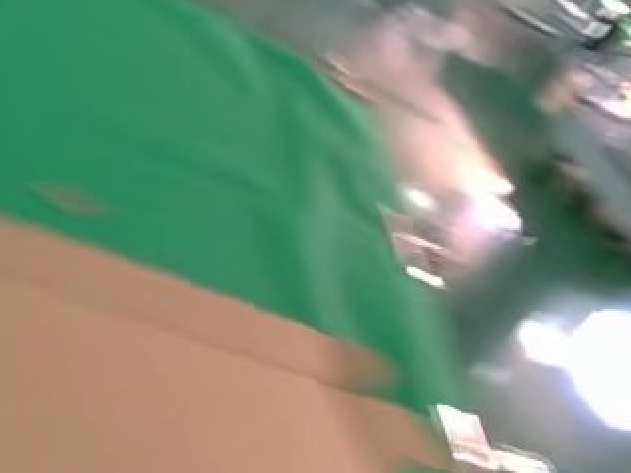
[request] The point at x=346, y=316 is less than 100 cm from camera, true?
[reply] Yes
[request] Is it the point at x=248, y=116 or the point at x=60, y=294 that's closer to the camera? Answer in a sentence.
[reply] Of the point at x=248, y=116 and the point at x=60, y=294, the one in front from the camera's view is the point at x=60, y=294.
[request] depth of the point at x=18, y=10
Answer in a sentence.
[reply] Relative to the camera, the point at x=18, y=10 sits at a depth of 59.5 cm.
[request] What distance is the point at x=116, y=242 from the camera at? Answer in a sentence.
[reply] From the look of it, the point at x=116, y=242 is 48.1 cm from the camera.
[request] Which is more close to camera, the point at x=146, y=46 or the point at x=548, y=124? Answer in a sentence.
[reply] Between the point at x=146, y=46 and the point at x=548, y=124, the one that comes first in depth is the point at x=146, y=46.
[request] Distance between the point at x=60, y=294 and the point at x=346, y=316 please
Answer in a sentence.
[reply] Going straight from the point at x=60, y=294 to the point at x=346, y=316 covers 21.7 cm.
